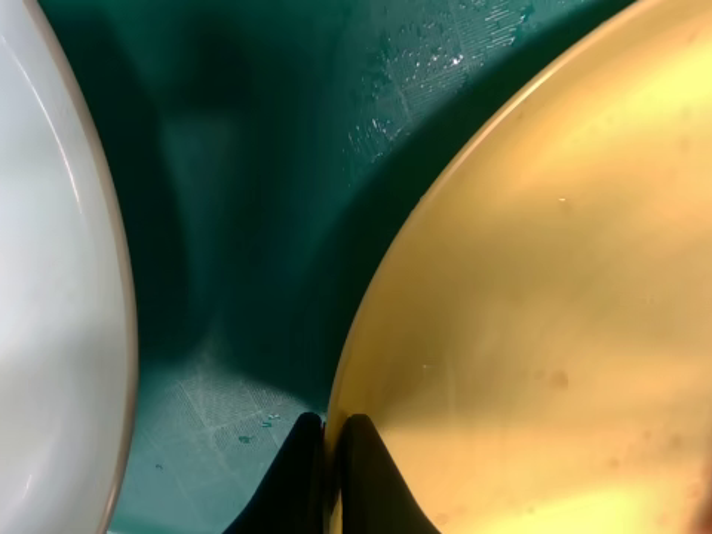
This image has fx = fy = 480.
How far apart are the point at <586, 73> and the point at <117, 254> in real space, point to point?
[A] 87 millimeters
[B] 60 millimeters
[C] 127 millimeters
A
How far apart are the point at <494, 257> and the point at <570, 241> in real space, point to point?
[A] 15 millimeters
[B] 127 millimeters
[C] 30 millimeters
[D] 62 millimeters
A
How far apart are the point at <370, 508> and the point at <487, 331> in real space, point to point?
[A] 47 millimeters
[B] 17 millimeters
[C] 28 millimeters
A
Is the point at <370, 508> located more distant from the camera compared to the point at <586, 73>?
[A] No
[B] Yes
A
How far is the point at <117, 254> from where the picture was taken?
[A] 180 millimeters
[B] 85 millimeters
B
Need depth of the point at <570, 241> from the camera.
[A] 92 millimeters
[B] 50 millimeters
A
